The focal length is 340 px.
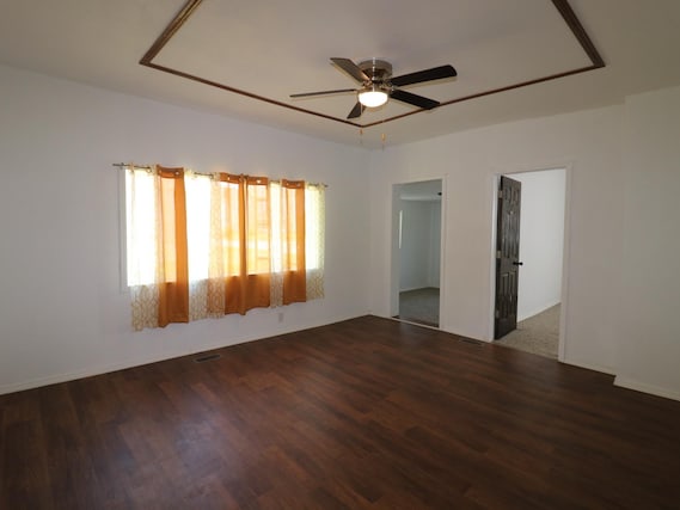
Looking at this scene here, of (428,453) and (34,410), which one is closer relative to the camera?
(428,453)

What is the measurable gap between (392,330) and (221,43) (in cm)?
410

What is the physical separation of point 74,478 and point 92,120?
303 centimetres

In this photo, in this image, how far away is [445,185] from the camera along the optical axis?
16.0 feet

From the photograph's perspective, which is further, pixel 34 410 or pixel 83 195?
pixel 83 195

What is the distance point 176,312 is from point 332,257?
8.03 ft

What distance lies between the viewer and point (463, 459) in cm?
223

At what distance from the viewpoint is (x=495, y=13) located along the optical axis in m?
2.08

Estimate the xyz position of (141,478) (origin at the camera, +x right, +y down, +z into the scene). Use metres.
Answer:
(-1.19, 1.34, 2.00)

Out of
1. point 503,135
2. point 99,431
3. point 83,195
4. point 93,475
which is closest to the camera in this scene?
point 93,475

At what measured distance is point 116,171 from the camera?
3.37 metres

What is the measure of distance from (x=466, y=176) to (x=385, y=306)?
2455mm

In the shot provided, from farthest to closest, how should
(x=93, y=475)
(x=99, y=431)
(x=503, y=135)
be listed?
(x=503, y=135), (x=99, y=431), (x=93, y=475)

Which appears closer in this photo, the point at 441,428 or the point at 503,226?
the point at 441,428

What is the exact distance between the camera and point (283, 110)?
12.5 ft

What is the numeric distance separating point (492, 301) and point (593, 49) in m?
2.97

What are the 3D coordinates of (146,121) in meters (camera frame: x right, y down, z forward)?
(-2.04, -1.41, 3.52)

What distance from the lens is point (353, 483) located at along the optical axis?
6.59 ft

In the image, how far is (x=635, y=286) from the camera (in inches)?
130

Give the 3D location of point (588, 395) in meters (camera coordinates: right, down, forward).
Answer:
(2.26, 1.29, 3.12)

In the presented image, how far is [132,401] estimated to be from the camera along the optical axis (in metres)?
2.86

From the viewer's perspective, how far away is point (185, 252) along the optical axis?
369cm

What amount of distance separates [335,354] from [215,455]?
201cm
